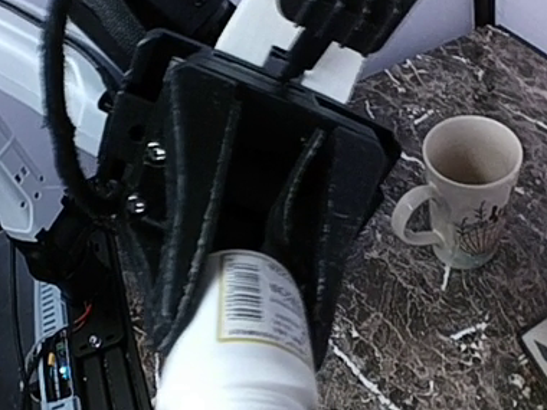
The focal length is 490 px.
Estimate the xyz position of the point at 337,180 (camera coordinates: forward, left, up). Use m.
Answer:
(0.140, -0.018, 0.007)

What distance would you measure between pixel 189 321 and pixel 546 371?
40.9 centimetres

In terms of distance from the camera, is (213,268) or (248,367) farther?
(213,268)

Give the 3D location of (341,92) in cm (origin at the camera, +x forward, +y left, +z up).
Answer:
(17.4, -2.5, 4.0)

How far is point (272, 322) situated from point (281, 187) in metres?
0.061

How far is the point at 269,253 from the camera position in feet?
0.439

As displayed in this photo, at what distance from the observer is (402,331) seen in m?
0.466

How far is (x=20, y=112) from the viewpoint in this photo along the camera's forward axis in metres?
0.615

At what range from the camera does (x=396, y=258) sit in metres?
0.523

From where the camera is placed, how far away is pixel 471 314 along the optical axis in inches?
18.08

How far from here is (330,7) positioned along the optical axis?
12.9 centimetres

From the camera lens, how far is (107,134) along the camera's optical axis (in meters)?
0.167

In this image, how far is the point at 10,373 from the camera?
1.706 ft

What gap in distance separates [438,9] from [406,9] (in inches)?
29.27

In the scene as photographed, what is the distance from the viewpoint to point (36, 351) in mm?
535

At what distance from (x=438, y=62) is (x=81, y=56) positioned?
2.000ft

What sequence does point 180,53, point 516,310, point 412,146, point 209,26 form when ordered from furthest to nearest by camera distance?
point 412,146
point 516,310
point 209,26
point 180,53

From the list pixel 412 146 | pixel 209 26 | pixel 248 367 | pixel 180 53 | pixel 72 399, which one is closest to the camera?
pixel 248 367

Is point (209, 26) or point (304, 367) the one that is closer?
point (304, 367)

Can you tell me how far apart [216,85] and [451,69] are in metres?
0.664

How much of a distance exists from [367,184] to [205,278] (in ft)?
0.198

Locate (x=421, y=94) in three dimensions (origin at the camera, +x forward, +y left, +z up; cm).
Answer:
(68.8, -21.7, 15.9)
